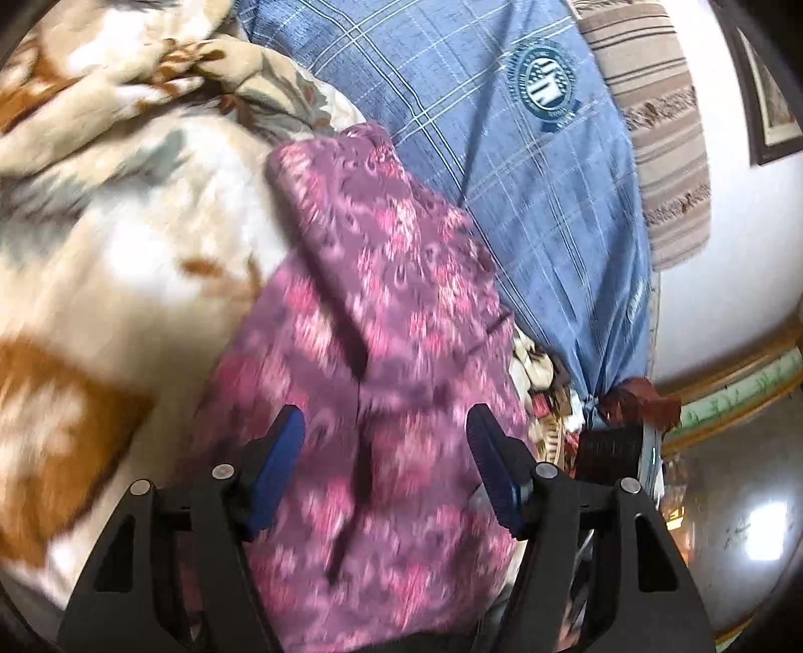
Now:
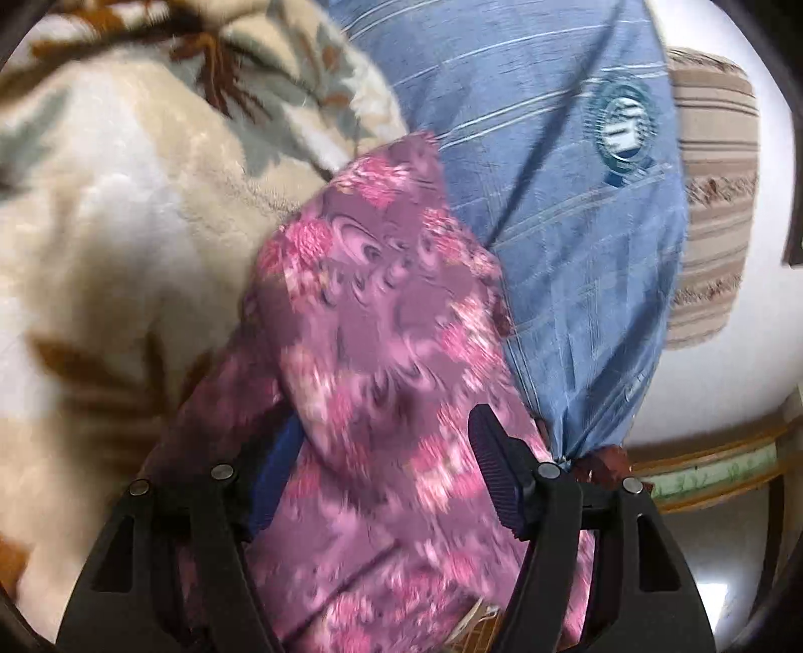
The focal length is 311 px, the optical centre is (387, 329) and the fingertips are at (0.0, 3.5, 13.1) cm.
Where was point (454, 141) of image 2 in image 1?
[412, 132]
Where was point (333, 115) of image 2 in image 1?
[321, 133]
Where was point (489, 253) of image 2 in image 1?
[460, 209]
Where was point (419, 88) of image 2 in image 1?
[375, 99]
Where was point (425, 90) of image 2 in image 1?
[381, 99]
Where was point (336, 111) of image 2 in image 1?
[322, 130]
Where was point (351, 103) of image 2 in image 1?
[330, 122]
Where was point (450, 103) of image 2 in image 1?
[401, 104]
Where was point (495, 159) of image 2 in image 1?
[447, 137]
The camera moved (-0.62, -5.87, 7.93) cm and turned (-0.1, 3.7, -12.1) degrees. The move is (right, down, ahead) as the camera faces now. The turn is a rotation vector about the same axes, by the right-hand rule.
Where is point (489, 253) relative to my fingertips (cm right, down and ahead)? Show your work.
In image 1: (460, 209)
Lens distortion: too large to triangulate
Depth by eye ≈ 30.3 cm
Right of the camera ≈ 10.6 cm
Down from the camera ≈ -7.9 cm
From the fingertips = (right, down, depth) - fingertips = (10.6, -7.9, 30.3) - (0.0, 3.5, 13.1) = (10.6, -11.4, 17.2) cm
Between the fingers? no
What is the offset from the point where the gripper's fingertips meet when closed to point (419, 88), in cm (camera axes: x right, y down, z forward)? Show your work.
In image 1: (375, 99)
Lens distortion: too large to triangulate
Depth by eye ≈ 21.4 cm
Right of the camera ≈ 2.9 cm
Down from the camera ≈ -21.5 cm
From the fingertips = (right, down, depth) - fingertips = (2.9, -21.5, 21.4) - (0.0, 3.5, 13.1) = (2.9, -25.0, 8.3) cm
Between the fingers? no
